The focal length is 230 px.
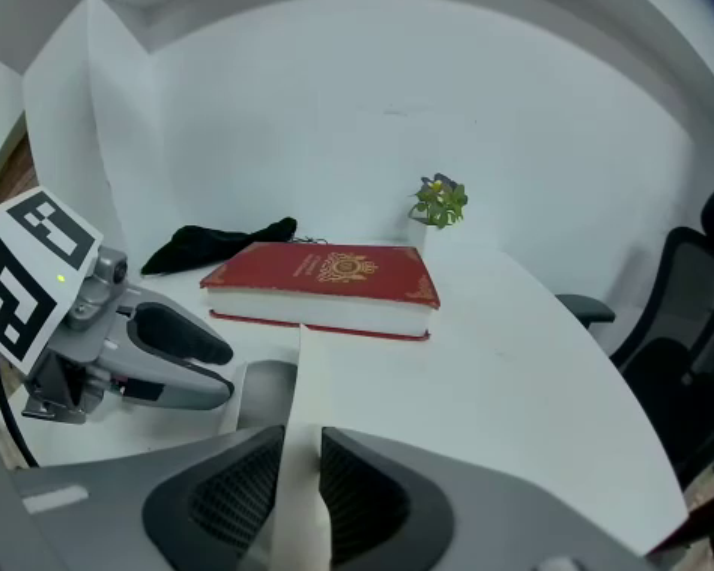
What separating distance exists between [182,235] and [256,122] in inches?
11.75

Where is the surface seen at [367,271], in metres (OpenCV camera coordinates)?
(0.013, -0.017, 0.278)

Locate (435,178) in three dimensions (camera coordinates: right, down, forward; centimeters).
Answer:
(14.5, -19.5, 40.6)

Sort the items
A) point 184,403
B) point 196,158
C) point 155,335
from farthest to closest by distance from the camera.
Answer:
point 196,158 > point 155,335 > point 184,403

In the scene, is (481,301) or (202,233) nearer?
(481,301)

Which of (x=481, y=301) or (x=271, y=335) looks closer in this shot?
(x=271, y=335)

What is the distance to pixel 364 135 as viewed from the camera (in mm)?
443

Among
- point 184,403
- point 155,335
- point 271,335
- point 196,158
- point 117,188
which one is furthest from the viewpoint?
point 196,158

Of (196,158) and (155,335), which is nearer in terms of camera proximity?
(155,335)

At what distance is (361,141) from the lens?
0.449m

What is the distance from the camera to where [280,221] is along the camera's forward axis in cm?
50.2

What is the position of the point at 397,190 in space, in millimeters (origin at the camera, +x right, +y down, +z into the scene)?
(91, -207, 495)

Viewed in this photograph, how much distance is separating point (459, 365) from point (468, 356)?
19 mm

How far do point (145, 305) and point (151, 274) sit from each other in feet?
1.025

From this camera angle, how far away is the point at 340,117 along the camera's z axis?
1.394 feet

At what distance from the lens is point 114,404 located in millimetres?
116

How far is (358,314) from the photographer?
235 mm

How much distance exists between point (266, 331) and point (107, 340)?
0.165 meters

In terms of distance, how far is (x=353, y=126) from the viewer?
43.4cm

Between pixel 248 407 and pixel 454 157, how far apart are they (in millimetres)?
562

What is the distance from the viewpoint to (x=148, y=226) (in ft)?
1.308

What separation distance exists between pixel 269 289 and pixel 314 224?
34.0 cm

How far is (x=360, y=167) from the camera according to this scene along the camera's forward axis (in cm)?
47.3
